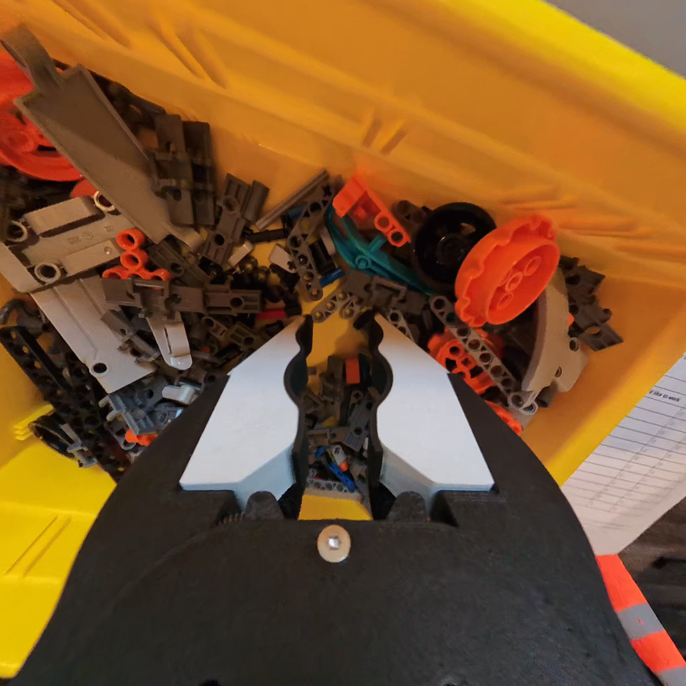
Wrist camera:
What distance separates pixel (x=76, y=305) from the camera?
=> 124 mm
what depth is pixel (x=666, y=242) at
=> 78 mm
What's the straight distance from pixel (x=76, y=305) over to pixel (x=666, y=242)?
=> 208 mm
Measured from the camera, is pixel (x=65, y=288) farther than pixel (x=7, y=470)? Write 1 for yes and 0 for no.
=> 0
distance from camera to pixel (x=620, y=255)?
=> 102 mm
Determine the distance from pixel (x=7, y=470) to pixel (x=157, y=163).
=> 174 mm
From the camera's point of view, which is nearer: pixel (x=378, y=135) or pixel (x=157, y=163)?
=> Pixel (x=378, y=135)
